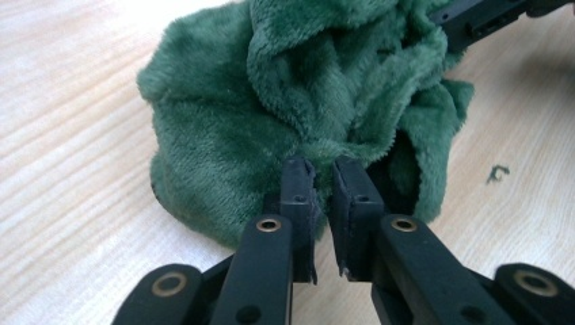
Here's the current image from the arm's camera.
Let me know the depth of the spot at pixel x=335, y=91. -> 102 millimetres.
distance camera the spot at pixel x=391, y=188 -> 113 millimetres.
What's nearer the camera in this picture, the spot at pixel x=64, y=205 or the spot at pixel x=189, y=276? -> The spot at pixel x=189, y=276.
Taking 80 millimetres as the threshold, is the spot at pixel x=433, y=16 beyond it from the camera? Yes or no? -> Yes.
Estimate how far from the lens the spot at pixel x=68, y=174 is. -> 138 millimetres.
